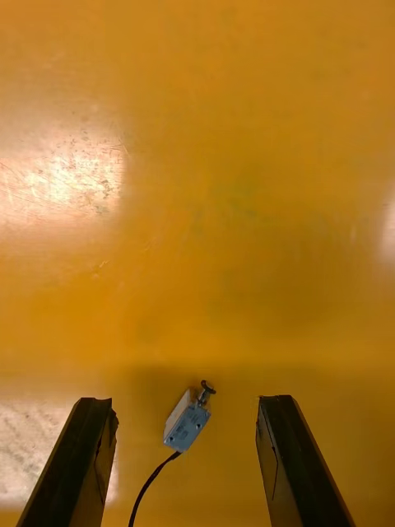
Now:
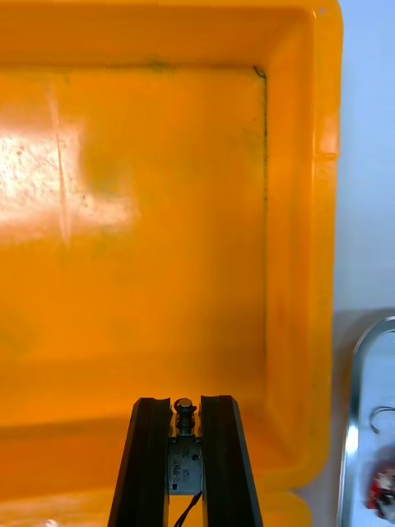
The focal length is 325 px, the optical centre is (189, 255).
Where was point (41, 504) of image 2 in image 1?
out of view
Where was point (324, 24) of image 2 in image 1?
out of view
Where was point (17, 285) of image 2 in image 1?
[50, 368]
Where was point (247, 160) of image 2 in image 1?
out of view
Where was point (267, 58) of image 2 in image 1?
out of view
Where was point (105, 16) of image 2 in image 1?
out of view
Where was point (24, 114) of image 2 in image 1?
[101, 36]
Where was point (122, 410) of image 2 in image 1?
out of view
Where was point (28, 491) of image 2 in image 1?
out of view
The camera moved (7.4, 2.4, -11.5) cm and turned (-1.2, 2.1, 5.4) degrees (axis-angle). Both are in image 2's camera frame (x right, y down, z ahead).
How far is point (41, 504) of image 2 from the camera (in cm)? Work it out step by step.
Match in image 1: out of view, so can't triangulate
Depth ≈ 20.3 cm
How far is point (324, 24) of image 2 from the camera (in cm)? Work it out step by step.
Match in image 1: out of view, so can't triangulate
Depth ≈ 17.1 cm
